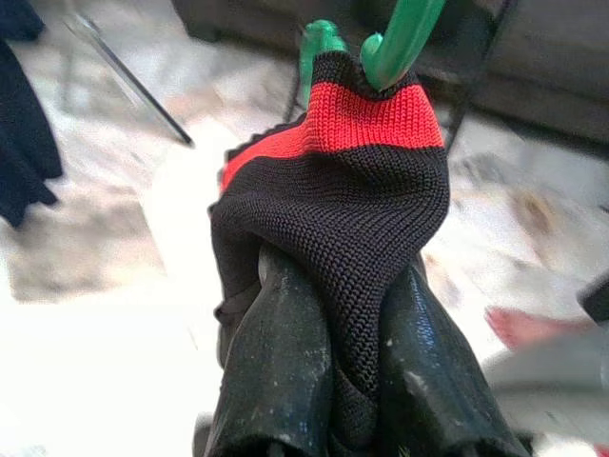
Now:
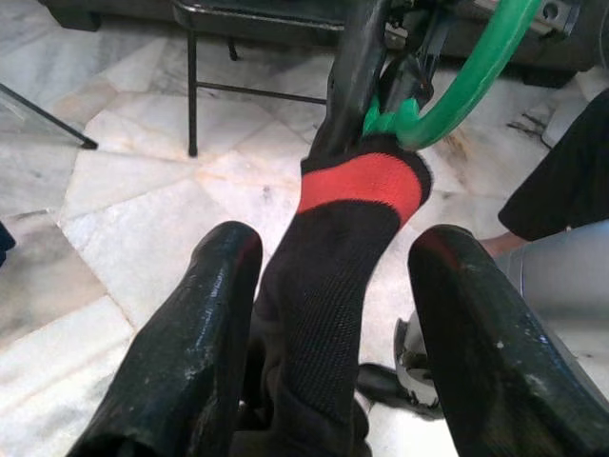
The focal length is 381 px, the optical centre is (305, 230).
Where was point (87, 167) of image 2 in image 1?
[177, 158]
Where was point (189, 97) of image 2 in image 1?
[284, 116]
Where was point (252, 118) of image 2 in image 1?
hidden
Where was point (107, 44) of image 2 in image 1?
[221, 57]
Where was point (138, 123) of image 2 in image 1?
[232, 130]
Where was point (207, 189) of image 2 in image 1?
hidden
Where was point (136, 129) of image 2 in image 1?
[229, 134]
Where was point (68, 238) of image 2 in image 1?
[145, 217]
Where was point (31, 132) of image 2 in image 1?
[140, 119]
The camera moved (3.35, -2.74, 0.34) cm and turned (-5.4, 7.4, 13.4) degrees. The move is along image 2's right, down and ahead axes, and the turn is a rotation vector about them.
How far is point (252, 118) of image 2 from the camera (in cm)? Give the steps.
In image 1: hidden, so can't triangulate
Estimated depth ~ 110.0 cm
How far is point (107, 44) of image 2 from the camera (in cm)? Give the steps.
In image 1: (221, 57)
Lens distortion: small
Corrected for the turn = (221, 57) rotated by (5.4, -7.4, -13.4) degrees = (116, 36)
Shift in x = 116 - 107 = 9 px, too small to triangulate
Estimated depth ~ 121.9 cm
